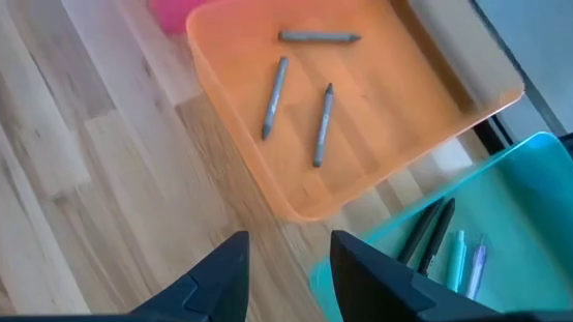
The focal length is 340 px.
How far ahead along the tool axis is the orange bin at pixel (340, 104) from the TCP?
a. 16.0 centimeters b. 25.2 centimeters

b

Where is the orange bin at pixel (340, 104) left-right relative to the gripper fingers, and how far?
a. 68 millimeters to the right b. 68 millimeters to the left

a

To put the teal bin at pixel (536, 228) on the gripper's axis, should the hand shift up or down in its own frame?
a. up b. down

b

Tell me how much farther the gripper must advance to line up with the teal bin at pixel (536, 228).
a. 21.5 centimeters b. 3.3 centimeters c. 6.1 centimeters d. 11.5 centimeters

a

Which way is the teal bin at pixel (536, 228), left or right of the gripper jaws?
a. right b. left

a

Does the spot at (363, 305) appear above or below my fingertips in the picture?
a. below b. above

a

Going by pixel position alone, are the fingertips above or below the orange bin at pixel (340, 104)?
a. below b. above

a

